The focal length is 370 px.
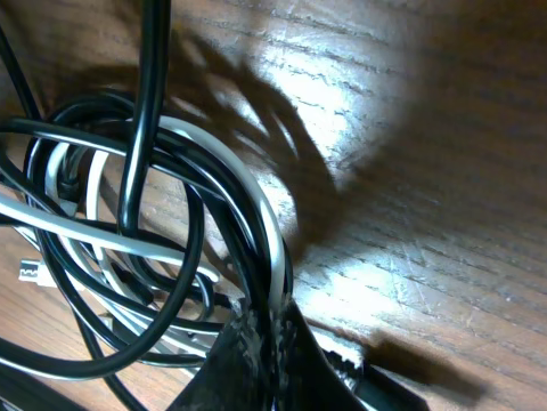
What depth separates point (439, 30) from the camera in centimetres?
6.3

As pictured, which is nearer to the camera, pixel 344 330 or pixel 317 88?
pixel 317 88

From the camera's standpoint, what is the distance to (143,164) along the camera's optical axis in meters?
0.079

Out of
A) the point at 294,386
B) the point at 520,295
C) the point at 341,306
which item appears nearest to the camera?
the point at 294,386

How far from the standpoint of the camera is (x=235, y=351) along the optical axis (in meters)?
0.070

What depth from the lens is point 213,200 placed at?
0.088m

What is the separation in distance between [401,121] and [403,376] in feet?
0.263

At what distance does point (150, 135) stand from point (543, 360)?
4.16 inches

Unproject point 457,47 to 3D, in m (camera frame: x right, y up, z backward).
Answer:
(0.031, 0.027, -0.063)

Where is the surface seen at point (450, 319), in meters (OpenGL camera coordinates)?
(0.045, -0.029, -0.095)

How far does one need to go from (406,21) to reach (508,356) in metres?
0.084

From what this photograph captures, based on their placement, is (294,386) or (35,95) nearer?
(294,386)

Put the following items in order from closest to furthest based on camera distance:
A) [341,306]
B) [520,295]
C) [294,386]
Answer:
[294,386], [520,295], [341,306]

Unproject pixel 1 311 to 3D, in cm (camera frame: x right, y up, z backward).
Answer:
(-17.2, -6.7, -22.4)

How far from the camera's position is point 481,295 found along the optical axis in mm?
88

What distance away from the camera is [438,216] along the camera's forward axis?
0.081m

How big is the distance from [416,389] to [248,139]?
9.1cm

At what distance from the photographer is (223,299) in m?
0.125

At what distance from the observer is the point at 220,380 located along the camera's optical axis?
6.0cm

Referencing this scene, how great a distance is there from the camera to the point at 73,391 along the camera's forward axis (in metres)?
0.257

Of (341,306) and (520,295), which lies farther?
(341,306)

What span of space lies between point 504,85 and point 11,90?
0.425 ft

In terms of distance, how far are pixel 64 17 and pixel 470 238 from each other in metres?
0.109
